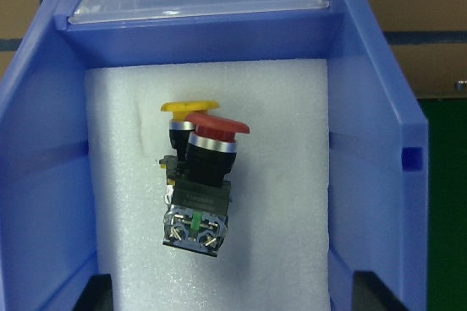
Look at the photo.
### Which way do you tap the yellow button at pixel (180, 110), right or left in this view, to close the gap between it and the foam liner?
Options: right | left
right

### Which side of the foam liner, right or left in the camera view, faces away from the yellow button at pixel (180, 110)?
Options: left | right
right

